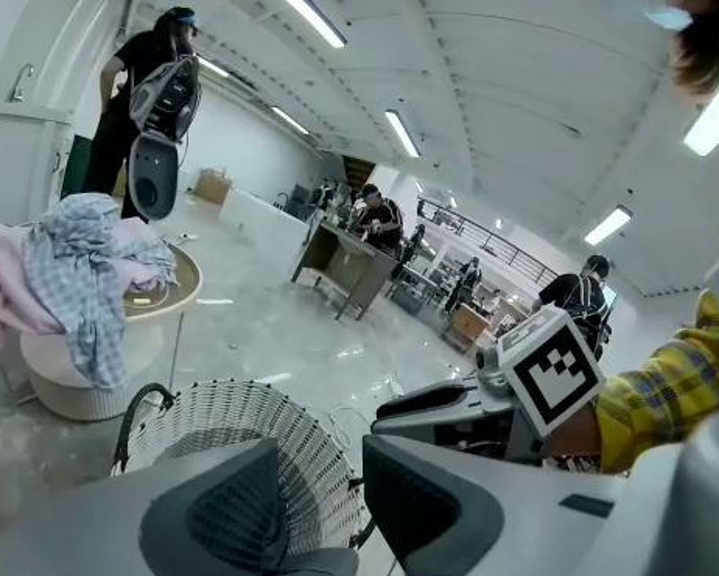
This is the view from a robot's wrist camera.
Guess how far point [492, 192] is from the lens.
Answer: around 3.8 metres
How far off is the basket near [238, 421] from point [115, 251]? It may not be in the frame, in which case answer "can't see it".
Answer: around 0.4 metres
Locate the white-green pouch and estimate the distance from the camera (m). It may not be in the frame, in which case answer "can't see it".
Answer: can't see it
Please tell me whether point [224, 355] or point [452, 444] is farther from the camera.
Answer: point [224, 355]
